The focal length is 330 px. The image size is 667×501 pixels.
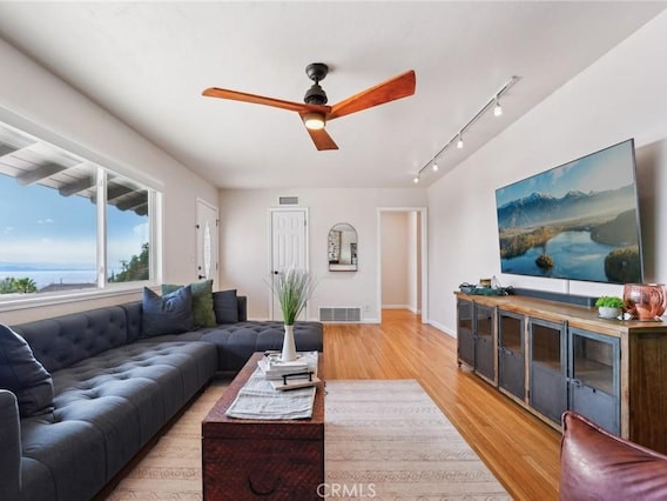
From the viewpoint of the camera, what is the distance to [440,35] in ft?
6.56

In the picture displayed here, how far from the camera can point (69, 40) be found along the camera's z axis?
6.34ft

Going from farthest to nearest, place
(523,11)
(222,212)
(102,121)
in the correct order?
1. (222,212)
2. (102,121)
3. (523,11)

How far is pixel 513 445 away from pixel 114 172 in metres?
3.83

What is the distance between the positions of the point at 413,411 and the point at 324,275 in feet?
12.4

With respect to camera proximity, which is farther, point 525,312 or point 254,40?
point 525,312

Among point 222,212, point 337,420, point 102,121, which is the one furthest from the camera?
point 222,212

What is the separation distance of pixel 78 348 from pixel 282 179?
385 cm

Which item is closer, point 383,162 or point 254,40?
point 254,40

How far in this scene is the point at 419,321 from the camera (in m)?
6.28

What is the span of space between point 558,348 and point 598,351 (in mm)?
305

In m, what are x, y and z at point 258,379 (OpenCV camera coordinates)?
(-0.42, 0.71, 1.83)

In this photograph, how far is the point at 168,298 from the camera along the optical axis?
3.20 metres

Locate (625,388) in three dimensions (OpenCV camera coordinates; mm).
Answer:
(1447, 687, 1741)

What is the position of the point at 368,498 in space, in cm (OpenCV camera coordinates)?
(16, 119, 162)

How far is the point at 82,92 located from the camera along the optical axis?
251 centimetres

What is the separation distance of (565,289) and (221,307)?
3.22 m

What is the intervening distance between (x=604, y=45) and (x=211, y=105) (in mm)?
2806

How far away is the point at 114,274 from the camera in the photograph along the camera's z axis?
10.4 ft

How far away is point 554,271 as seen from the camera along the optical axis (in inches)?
106

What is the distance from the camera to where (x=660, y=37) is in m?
1.97

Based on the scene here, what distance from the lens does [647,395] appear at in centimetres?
174

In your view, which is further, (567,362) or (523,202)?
(523,202)
